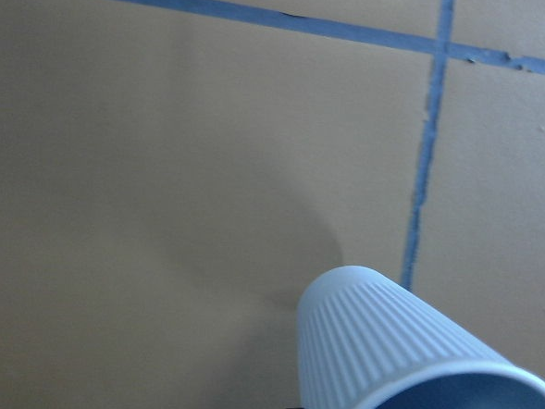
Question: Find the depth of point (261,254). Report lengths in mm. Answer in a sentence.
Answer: I'd estimate 256 millimetres.

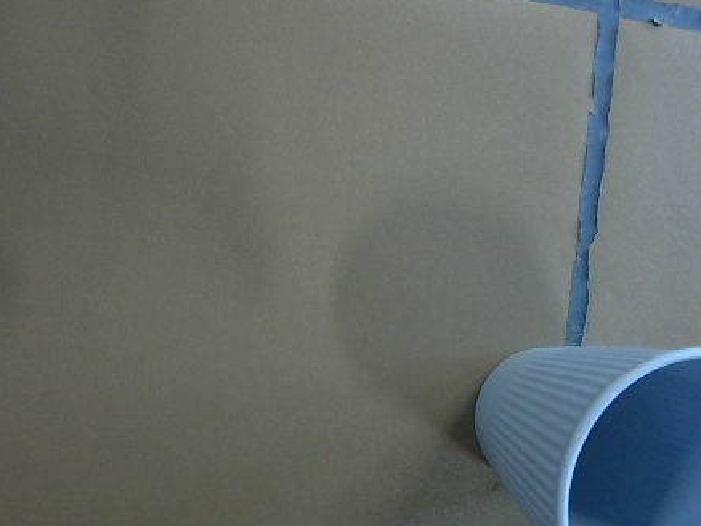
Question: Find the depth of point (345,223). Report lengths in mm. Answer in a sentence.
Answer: I'd estimate 293 millimetres.

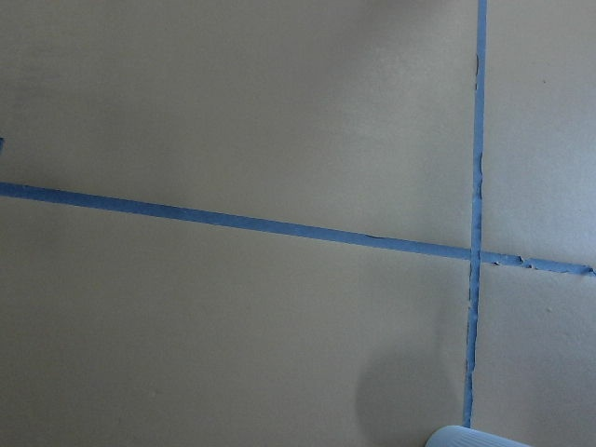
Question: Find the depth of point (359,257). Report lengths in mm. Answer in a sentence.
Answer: I'd estimate 373 millimetres.

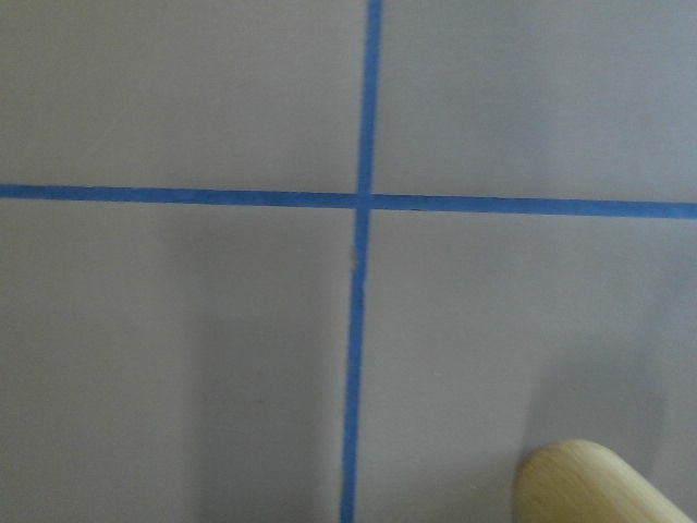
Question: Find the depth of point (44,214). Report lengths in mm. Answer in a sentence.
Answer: I'd estimate 351 millimetres.

